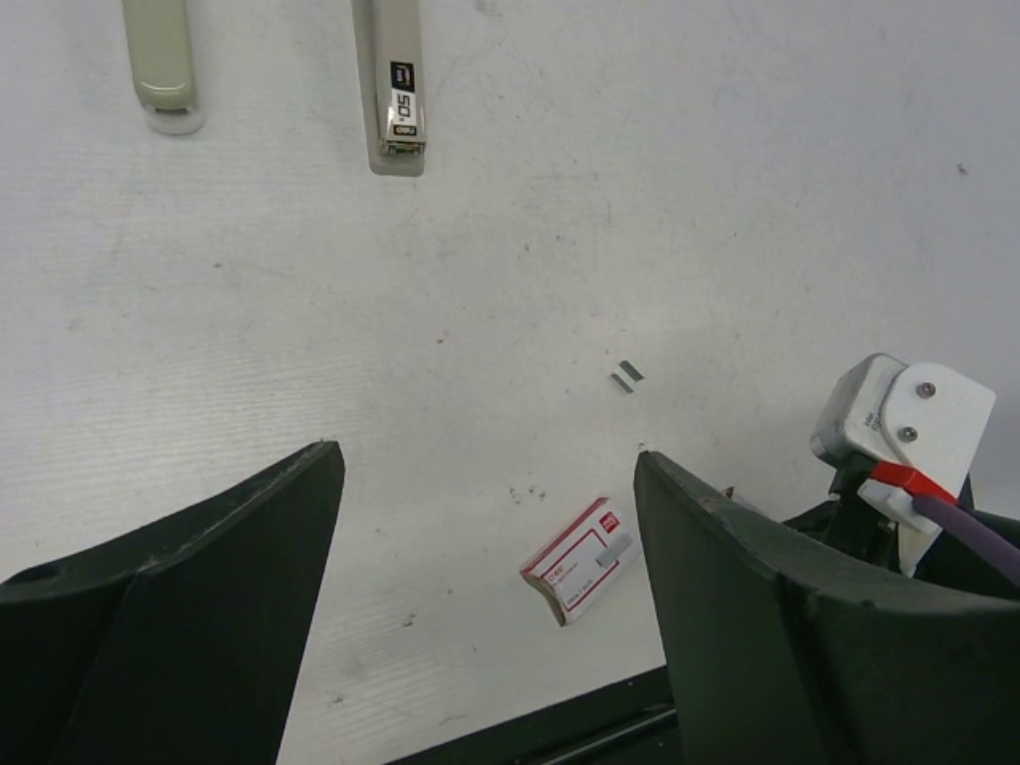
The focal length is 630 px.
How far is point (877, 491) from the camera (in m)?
0.21
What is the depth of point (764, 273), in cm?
45.7
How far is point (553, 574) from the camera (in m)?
0.35
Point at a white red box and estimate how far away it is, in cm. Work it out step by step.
Location: (577, 558)
Edge pixels: (545, 596), (622, 526)
Span in pixels = √((622 − 545)² + (596 − 526)²) = 104 px
Physical span ≈ 6.0 cm
Distance = focal length × physical span ÷ span in pixels = 630 × 6.0 ÷ 104 = 36.3 cm
